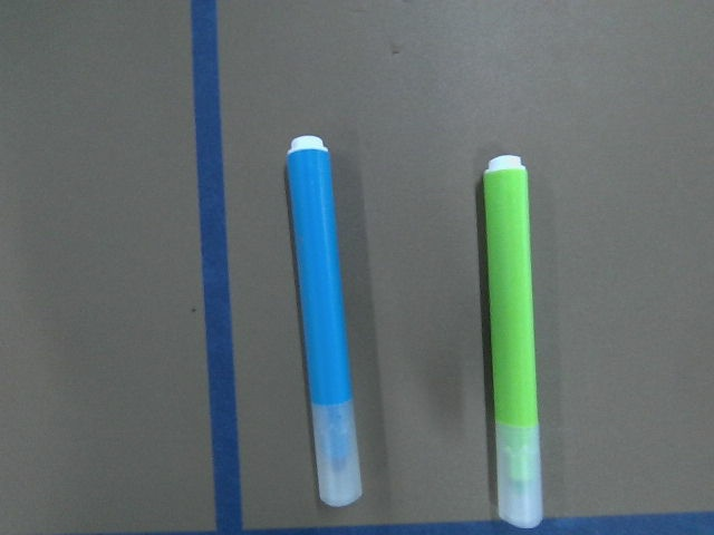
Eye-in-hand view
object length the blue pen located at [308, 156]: 13.4 cm.
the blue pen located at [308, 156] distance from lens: 18.5 cm.
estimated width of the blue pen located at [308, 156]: 1.5 cm.
